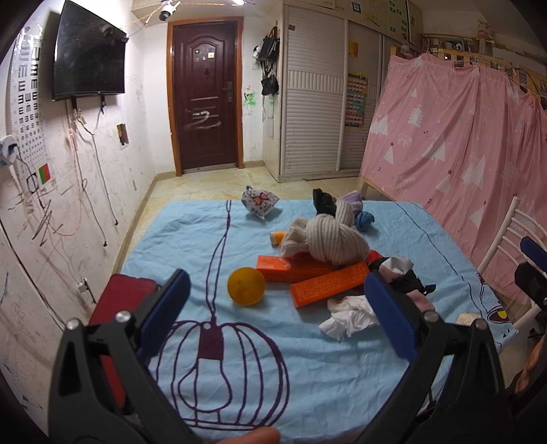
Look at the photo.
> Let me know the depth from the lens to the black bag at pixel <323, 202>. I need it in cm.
33.7 centimeters
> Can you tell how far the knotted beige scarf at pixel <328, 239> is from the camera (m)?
0.220 meters
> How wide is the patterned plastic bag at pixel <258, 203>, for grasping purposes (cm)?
5.8 centimeters
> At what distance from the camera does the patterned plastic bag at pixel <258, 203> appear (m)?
0.356 meters
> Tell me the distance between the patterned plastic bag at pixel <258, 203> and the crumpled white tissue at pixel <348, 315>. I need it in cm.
23.5 centimeters
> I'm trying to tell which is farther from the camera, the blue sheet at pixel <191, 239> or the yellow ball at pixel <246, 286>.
The blue sheet
